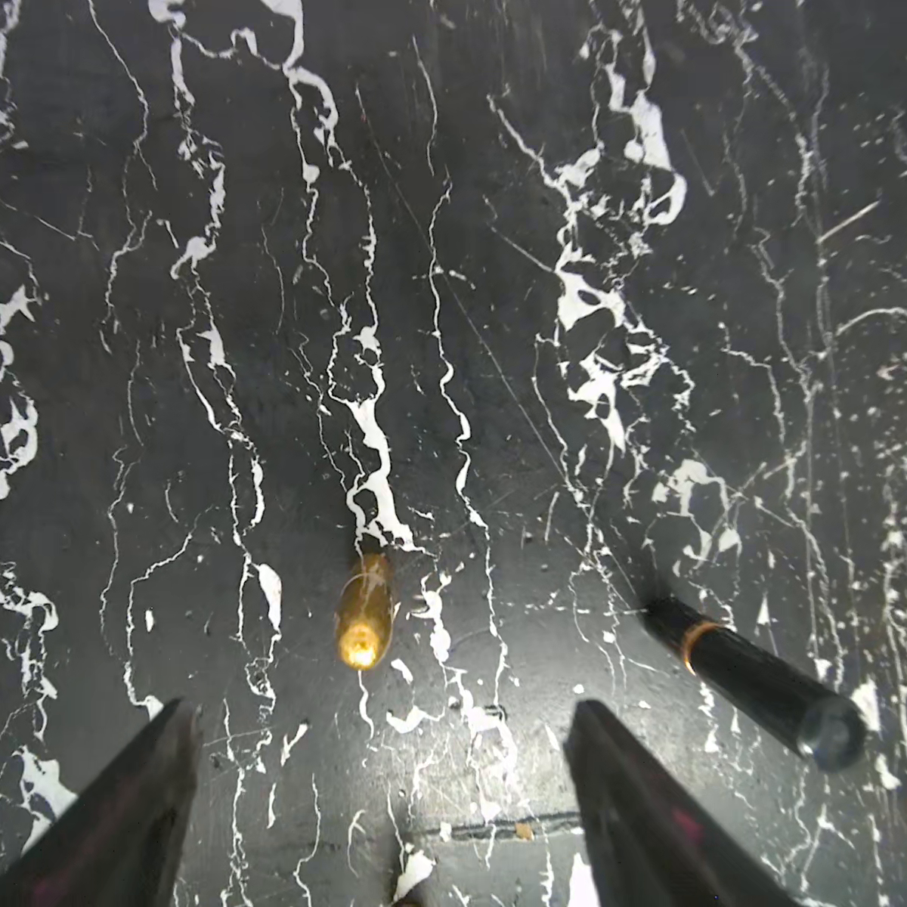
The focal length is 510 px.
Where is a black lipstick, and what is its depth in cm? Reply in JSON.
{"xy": [756, 683], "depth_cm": 15.4}
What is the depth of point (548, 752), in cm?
21.6
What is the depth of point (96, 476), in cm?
21.8
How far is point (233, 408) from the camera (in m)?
0.216
